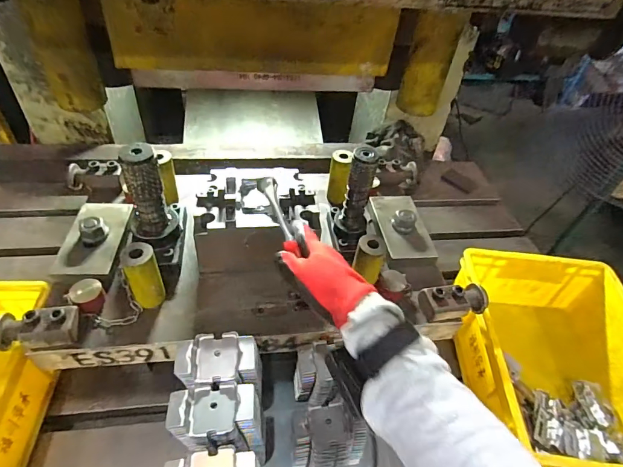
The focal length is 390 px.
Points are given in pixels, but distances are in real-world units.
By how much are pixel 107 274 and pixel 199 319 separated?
150mm

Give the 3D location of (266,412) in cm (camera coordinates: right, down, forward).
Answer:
(-6.8, 27.0, 58.7)

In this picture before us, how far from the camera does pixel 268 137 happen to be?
126.5 cm

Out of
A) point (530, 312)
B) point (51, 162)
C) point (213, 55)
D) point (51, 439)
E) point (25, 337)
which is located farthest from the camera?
point (51, 162)

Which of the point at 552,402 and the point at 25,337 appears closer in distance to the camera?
the point at 25,337

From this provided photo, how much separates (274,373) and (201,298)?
0.176 m

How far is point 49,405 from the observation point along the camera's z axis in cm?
56.1

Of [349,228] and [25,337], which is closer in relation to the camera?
[25,337]

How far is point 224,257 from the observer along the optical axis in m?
0.600

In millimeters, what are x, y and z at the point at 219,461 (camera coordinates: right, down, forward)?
(-94, 231, 394)

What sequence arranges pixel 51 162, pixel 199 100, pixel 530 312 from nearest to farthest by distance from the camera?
pixel 530 312
pixel 51 162
pixel 199 100

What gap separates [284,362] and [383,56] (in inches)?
18.94

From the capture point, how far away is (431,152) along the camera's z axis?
1100 millimetres

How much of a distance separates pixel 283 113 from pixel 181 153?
52.2 cm

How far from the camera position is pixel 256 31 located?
0.317 meters

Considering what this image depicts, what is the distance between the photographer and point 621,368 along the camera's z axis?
64.3 cm

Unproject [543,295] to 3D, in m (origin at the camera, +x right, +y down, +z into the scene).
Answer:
(0.437, 0.116, 0.739)

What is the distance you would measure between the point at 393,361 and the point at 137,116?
1097 mm

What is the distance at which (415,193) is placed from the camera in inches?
40.06

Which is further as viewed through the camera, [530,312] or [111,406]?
[530,312]

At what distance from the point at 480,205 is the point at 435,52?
756mm

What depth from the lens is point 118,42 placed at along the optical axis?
312mm

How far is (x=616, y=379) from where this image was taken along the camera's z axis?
649 mm
